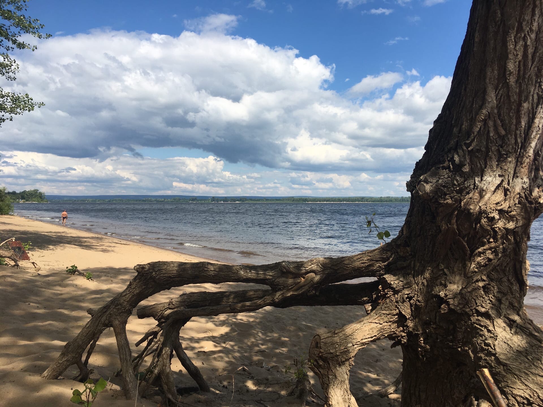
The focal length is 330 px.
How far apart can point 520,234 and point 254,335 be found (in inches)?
190

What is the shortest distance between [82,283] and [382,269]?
7059mm

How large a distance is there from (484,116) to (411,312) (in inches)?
55.9

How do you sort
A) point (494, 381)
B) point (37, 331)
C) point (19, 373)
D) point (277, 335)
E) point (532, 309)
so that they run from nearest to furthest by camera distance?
point (494, 381), point (19, 373), point (37, 331), point (277, 335), point (532, 309)

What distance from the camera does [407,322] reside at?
7.74 ft

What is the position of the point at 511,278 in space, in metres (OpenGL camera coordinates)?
(1.58, -0.50, -2.17)

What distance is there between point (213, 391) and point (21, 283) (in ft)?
17.3

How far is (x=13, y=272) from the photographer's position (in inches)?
283

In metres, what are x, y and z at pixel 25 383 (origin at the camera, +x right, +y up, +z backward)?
(-2.06, -1.50, -2.76)

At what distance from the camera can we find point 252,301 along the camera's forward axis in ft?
9.37

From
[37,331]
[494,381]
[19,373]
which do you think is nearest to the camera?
[494,381]

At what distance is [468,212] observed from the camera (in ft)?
6.95

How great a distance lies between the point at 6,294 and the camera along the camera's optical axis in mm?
5703

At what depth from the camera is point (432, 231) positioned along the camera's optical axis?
91.5 inches

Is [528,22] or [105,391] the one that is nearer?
[528,22]

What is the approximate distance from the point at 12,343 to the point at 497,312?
4.86 m

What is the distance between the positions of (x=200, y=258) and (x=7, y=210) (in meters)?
27.7

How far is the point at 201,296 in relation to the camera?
3.03 metres

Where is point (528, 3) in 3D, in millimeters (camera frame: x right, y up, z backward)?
(1609, 1254, -2066)

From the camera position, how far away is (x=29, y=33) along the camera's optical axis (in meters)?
10.9

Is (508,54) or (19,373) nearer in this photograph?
(508,54)

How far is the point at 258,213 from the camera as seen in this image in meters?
65.8
